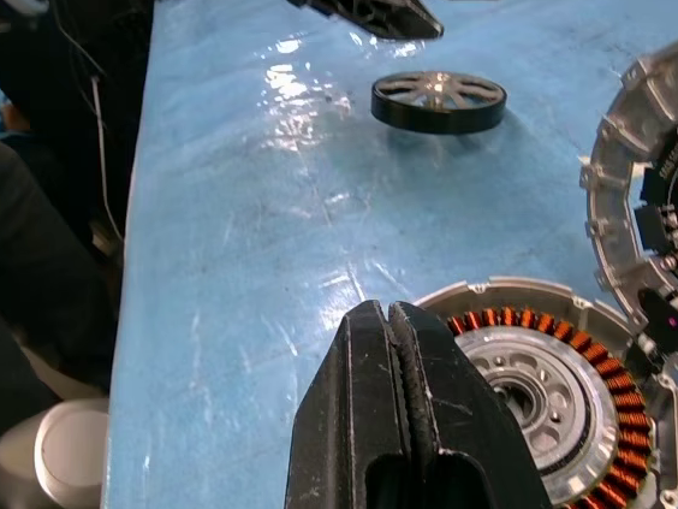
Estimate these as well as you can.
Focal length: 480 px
Check the photo: how much farther is pixel (174, 266) than pixel (642, 485)? (in metres) Reply in plain English.
Taking pixel (642, 485) as the reference, pixel (174, 266) is farther away by 0.157 meters.
How far into the scene is pixel (184, 3), counting from the camera? (in metres) Reply in plain English.
From where the picture was taken, pixel (184, 3) is about 0.744 meters away.
I'd like the distance from the camera to pixel (426, 413). (in metres) Reply in plain English.
Pixel (426, 413) is at a depth of 0.063 meters.
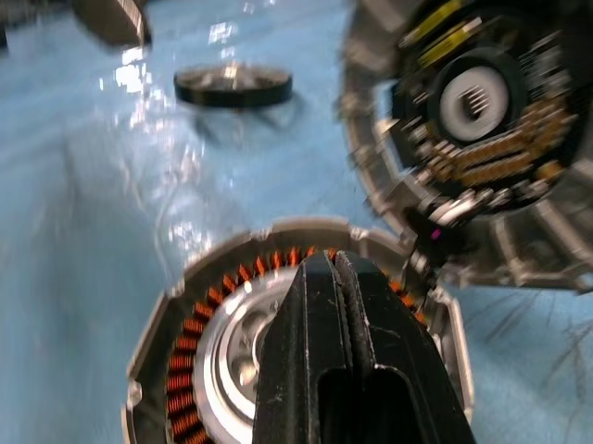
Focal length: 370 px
Check the photo: how much farther is pixel (63, 385) than pixel (313, 277)? (in metres) Reply in plain English.
Taking pixel (313, 277) as the reference, pixel (63, 385) is farther away by 0.062 meters.
How far into the scene is pixel (69, 201), counting from the camera? (in metres) Reply in plain English.
From where the picture was taken, pixel (69, 201) is about 0.238 meters away.
I'd like the distance from the camera to pixel (297, 298). (in metres) Reply in plain English.
Pixel (297, 298) is at a depth of 0.073 meters.
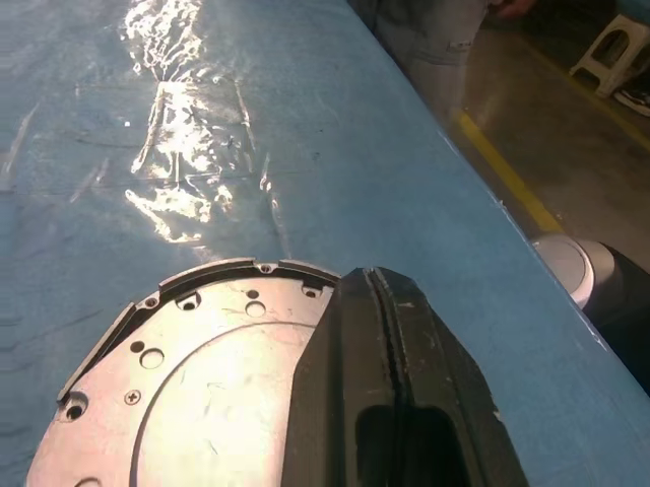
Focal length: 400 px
Check the photo: how much farther is pixel (195, 152) than pixel (87, 303)? (in metres) Reply in plain English.
Taking pixel (87, 303) as the reference, pixel (195, 152) is farther away by 0.060 meters.
How far into the scene is pixel (138, 101), counting from the camera? (in metres) Reply in plain English.
From where the picture was taken, pixel (138, 101) is about 0.213 meters away.
I'd like the distance from the camera to pixel (527, 463). (in metres) Reply in plain English.
Pixel (527, 463) is at a depth of 0.131 meters.
